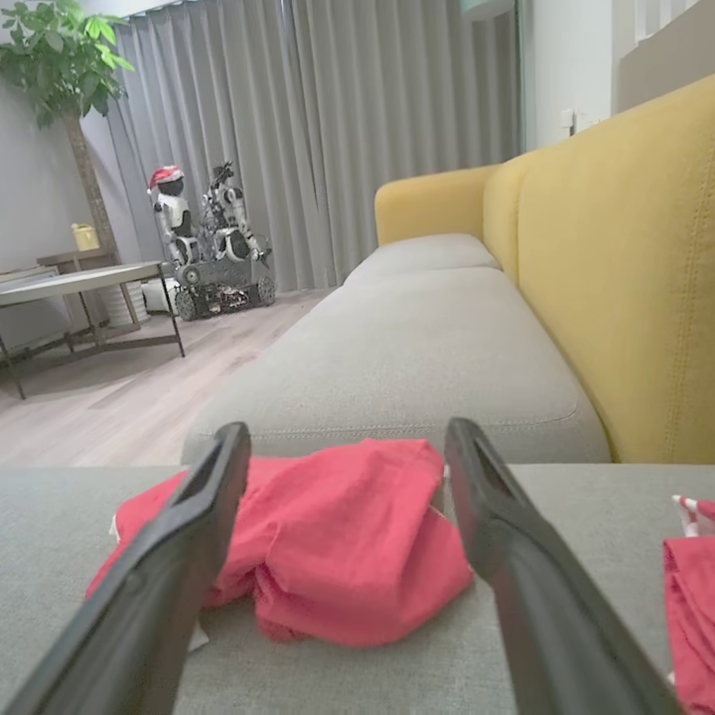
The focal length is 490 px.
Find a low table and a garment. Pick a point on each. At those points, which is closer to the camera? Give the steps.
Low table: pixel (72, 289), depth ≈ 202.6 cm
Garment: pixel (341, 536), depth ≈ 24.8 cm
Compare the depths: 24.8 < 202.6
Answer: garment
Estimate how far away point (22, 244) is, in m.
2.856
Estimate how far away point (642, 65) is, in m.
1.268
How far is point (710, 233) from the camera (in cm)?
41.8
